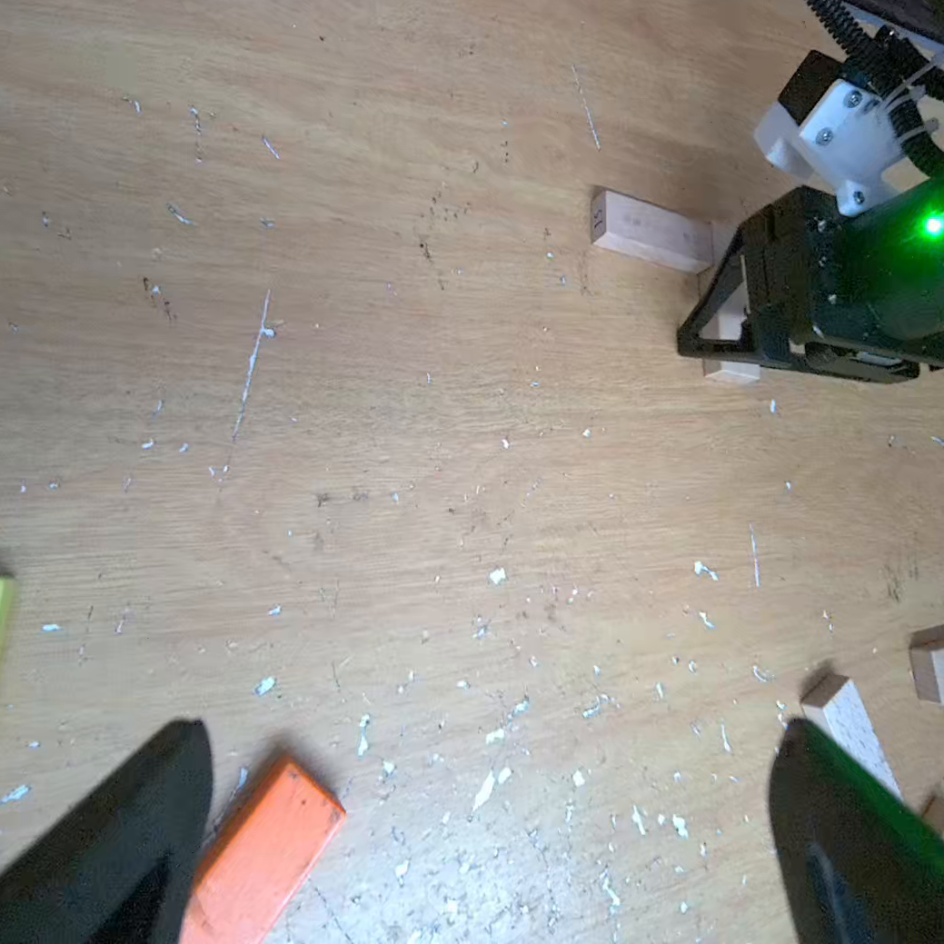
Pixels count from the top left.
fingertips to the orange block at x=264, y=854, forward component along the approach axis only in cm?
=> 5.8 cm
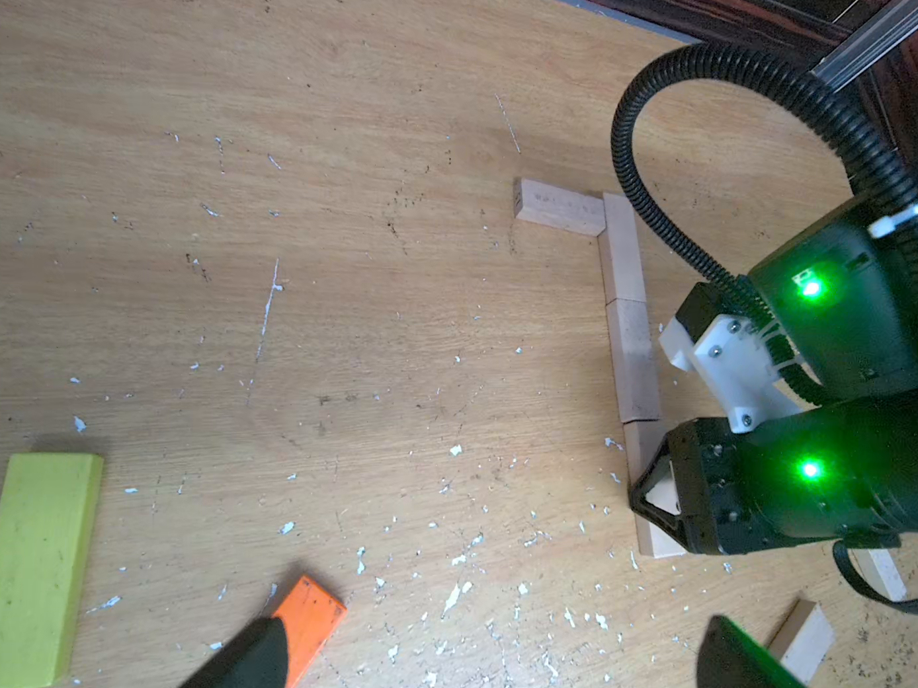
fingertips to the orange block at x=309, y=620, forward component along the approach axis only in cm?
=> 8.5 cm
